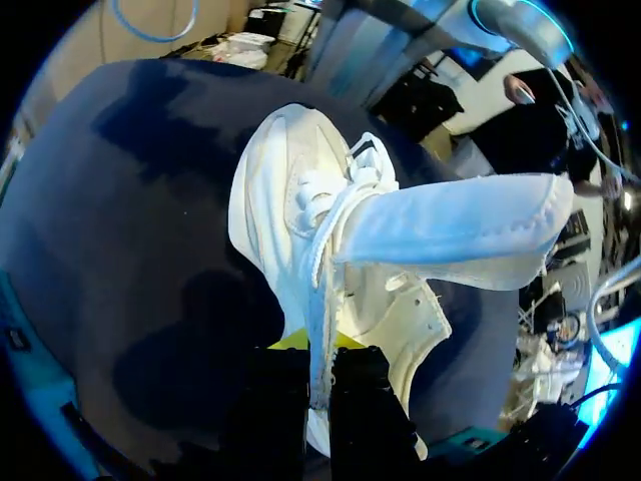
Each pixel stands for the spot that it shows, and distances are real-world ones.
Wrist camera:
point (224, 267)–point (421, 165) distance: 41.8 cm
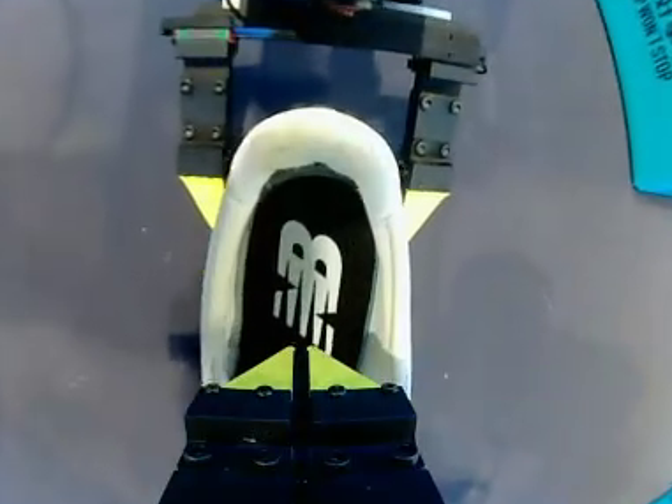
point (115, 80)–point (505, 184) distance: 25.9 cm
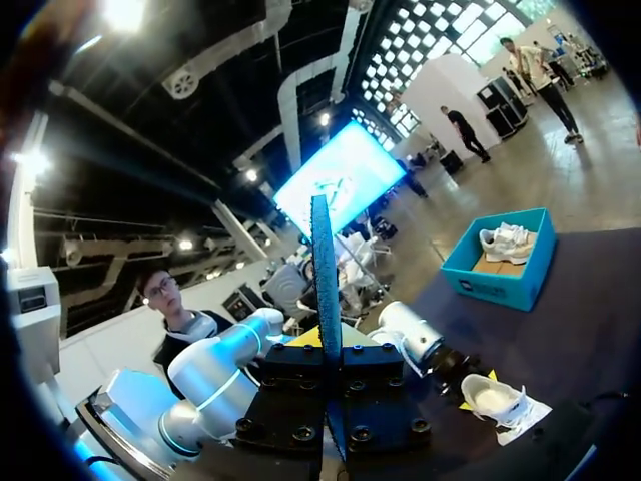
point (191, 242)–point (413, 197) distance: 680.3 cm
